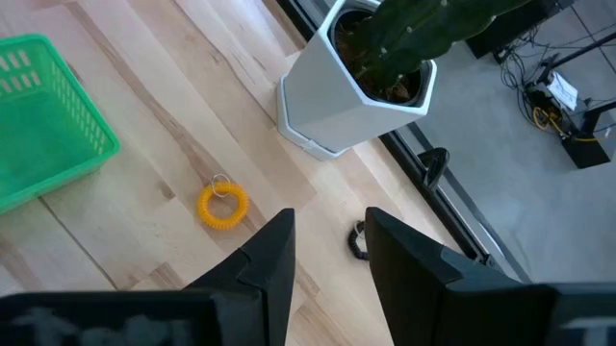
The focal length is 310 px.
The depth of the orange keychain at (223, 206) is 327mm.
Pixel (537, 268) sits 2002mm from the camera.
The range from the camera to pixel (548, 55) is 2758mm.
The vector from pixel (442, 298) to the orange keychain at (223, 206) has a length of 290mm.
Given pixel (584, 163) and pixel (425, 86), the farther one from the lens is pixel (584, 163).
Relative to the camera, pixel (442, 298) sits at a depth of 60mm.
